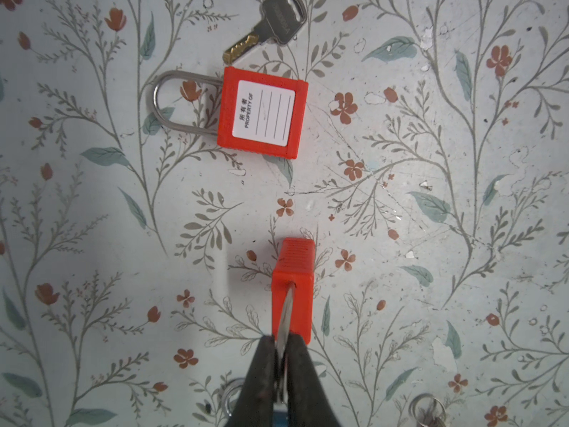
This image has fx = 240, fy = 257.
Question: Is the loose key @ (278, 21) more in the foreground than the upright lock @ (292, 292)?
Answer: No

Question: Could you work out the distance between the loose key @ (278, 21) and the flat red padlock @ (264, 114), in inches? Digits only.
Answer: 2.2

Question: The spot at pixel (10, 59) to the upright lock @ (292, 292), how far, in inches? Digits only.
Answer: 8.1

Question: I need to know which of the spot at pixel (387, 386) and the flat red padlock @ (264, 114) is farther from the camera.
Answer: spot at pixel (387, 386)

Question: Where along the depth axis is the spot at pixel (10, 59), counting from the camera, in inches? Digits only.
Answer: 5.4

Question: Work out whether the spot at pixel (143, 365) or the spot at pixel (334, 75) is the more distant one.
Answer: spot at pixel (143, 365)

